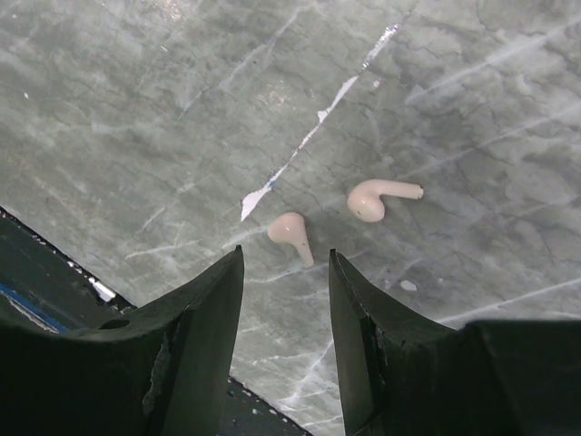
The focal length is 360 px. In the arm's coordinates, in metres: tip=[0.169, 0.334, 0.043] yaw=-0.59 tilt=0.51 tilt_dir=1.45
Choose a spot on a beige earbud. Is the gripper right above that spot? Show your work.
Beige earbud: at (287, 229)
Where the gripper would land: (300, 231)
Offset right in the picture ≈ -0.006 m
Offset up in the picture ≈ 0.001 m
Picture right, in the arm's axes = (cos(yaw), sin(yaw)) = (cos(-0.59), sin(-0.59)) = (0.831, -0.556)
Picture up, in the arm's axes = (-sin(yaw), cos(yaw)) = (0.556, 0.831)
Move = offset right × picture right + offset up × picture up = -0.006 × (0.831, -0.556) + 0.001 × (0.556, 0.831) = (-0.004, 0.004) m
Goal = tip + move = (0.169, 0.334) + (-0.004, 0.004) = (0.165, 0.338) m
Distance to move = √((-0.004)² + 0.004²) = 0.006 m
Lined up (within 0.02 m)? 0.006 < 0.02, so yes
